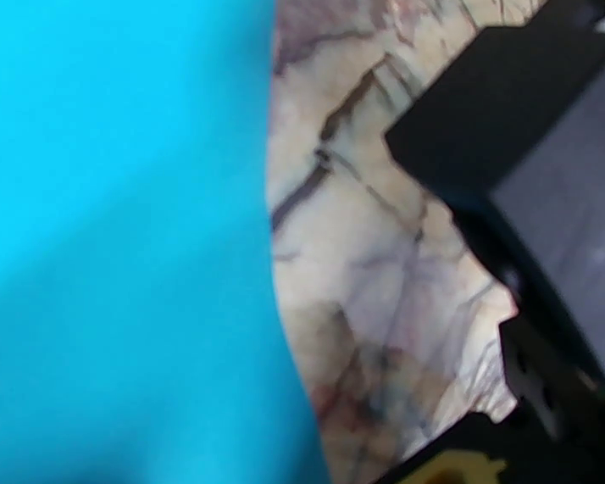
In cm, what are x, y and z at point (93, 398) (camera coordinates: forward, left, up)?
(7.9, 3.1, -2.4)

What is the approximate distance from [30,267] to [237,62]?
5.8 cm

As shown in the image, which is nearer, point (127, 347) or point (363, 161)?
point (127, 347)

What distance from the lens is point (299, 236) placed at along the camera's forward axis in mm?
120

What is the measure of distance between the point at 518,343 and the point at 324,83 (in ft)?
0.268

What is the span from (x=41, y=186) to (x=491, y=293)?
193mm

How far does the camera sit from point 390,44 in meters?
0.159

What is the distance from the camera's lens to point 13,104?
7.0 cm

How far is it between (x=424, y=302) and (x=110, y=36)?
121 mm

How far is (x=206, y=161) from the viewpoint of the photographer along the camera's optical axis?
0.099 m

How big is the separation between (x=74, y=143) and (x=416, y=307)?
11.6 cm

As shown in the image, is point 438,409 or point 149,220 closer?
point 149,220

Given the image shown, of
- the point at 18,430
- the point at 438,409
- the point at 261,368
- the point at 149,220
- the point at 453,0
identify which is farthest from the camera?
the point at 453,0

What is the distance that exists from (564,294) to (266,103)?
0.233ft

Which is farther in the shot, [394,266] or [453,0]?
[453,0]

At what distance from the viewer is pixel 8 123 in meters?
0.069

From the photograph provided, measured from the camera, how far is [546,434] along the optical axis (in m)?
0.110

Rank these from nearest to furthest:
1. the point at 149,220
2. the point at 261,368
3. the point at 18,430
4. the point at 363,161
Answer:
1. the point at 18,430
2. the point at 149,220
3. the point at 261,368
4. the point at 363,161

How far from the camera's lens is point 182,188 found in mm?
94

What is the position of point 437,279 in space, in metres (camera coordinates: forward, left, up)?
(0.178, -0.044, -0.011)

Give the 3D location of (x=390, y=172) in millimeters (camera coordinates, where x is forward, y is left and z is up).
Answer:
(154, -25, 19)

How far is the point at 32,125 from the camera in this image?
0.236 ft

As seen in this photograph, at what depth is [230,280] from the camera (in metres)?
0.103
